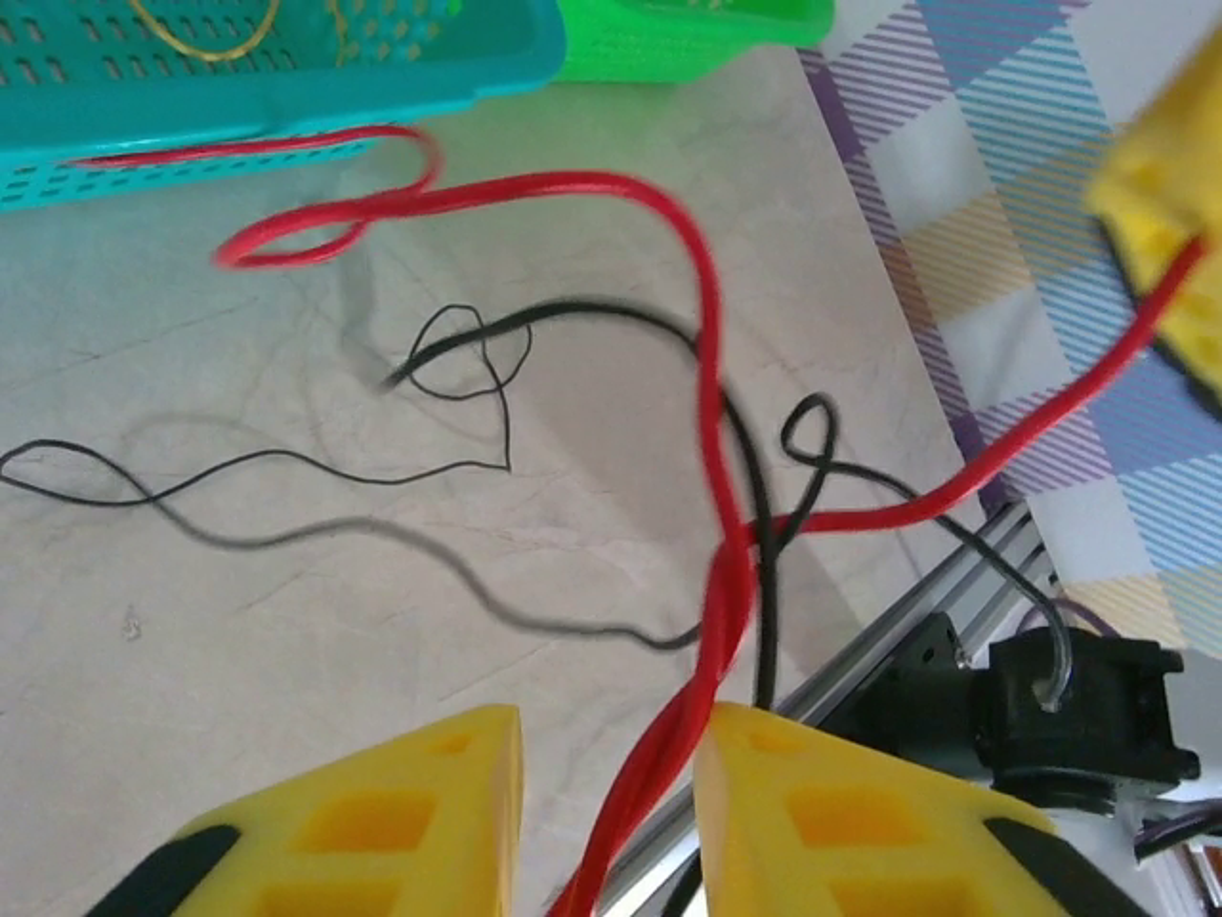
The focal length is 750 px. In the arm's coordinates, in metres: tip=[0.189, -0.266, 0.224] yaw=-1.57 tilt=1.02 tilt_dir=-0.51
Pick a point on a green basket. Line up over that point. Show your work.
Green basket: pixel (621, 39)
Going straight down, the gripper lands at: (209, 754)
Error right in the image ≈ 0.109 m
Error up in the image ≈ 0.326 m
Image right, in the arm's axes = (cos(yaw), sin(yaw)) = (cos(-1.57), sin(-1.57)) = (0.001, -1.000)
Image up, in the arm's axes = (-sin(yaw), cos(yaw)) = (1.000, 0.001)
Move = error right · image right + error up · image up = 0.109 · (0.001, -1.000) + 0.326 · (1.000, 0.001) = (0.326, -0.109) m
Target = tip + move = (0.189, -0.266) + (0.326, -0.109) = (0.515, -0.375) m
Length of the move = √(0.326² + (-0.109)²) = 0.344 m
Lined up already (within 0.02 m)? 0.344 ≥ 0.02, so no
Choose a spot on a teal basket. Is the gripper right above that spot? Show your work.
Teal basket: pixel (96, 46)
Going straight down, the gripper lands at: (209, 754)
Error right in the image ≈ -0.085 m
Error up in the image ≈ 0.241 m
Image right, in the arm's axes = (cos(yaw), sin(yaw)) = (cos(-1.57), sin(-1.57)) = (0.001, -1.000)
Image up, in the arm's axes = (-sin(yaw), cos(yaw)) = (1.000, 0.001)
Move = error right · image right + error up · image up = -0.085 · (0.001, -1.000) + 0.241 · (1.000, 0.001) = (0.241, 0.085) m
Target = tip + move = (0.189, -0.266) + (0.241, 0.085) = (0.430, -0.181) m
Length of the move = √(0.241² + 0.085²) = 0.256 m
Lined up (within 0.02 m)? 0.256 ≥ 0.02, so no
